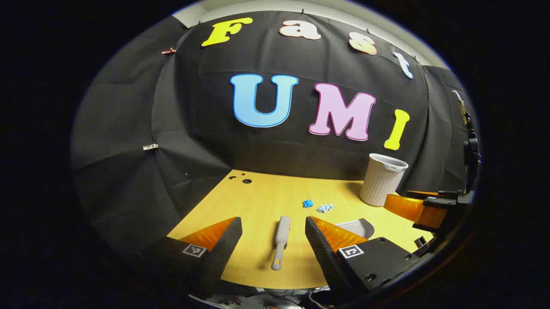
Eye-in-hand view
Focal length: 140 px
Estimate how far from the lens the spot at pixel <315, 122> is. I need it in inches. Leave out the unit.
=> 25.9
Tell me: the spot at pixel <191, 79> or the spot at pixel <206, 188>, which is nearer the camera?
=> spot at pixel <191, 79>
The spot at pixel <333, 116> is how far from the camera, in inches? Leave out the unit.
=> 24.7
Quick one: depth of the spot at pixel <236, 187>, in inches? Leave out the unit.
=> 26.1
